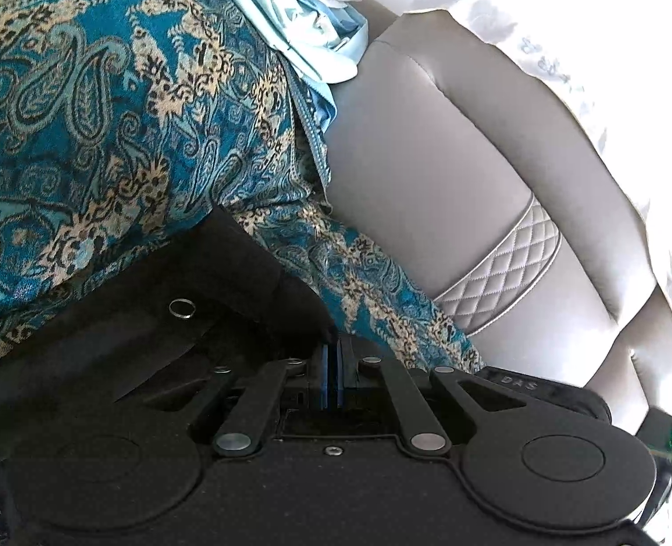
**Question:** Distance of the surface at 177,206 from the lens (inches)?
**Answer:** 9.0 inches.

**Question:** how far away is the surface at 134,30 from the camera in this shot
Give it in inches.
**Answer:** 5.7 inches.

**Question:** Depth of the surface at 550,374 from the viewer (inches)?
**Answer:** 18.1 inches.

